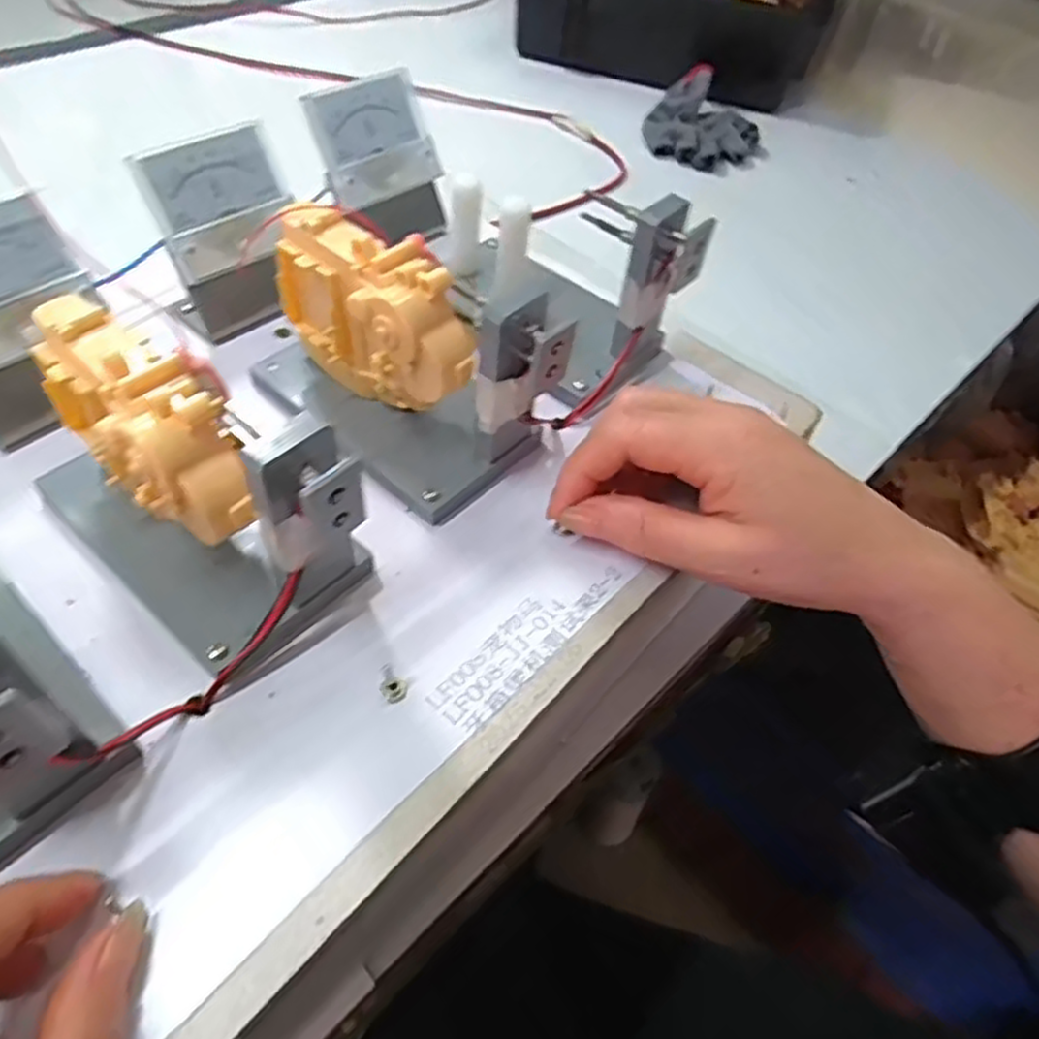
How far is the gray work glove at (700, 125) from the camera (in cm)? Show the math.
Endpoints: (683, 74), (749, 161)
Real span ≈ 9.8 cm
Span in pixels = sqrt((749 - 683)^2 + (161 - 74)^2) = 109 px
Focal length ≈ 760 px
Depth = focal length * real span / span in pixels = 760 * 9.8 / 109 = 68.3 cm
